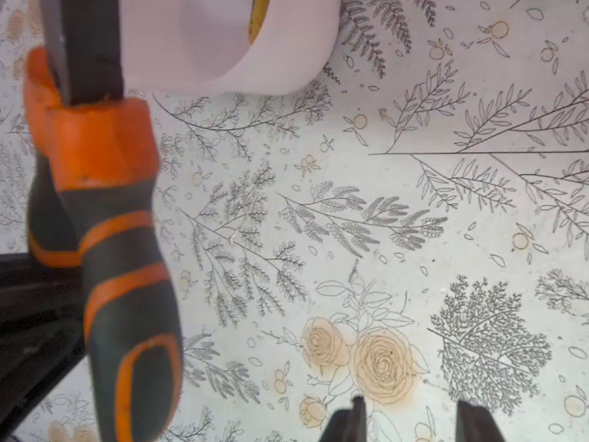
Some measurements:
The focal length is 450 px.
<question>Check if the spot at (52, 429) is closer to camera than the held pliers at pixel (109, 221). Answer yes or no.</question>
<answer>No.</answer>
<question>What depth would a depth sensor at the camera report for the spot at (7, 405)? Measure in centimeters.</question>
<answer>14.5 centimeters.</answer>
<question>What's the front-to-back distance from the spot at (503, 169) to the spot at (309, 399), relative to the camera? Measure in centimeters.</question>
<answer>8.3 centimeters.</answer>
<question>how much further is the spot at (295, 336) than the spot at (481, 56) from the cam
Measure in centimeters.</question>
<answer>8.4 centimeters.</answer>
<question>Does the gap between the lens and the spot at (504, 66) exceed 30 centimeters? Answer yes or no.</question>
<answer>No.</answer>
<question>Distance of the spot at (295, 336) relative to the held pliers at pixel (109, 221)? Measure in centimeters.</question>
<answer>20.0 centimeters.</answer>
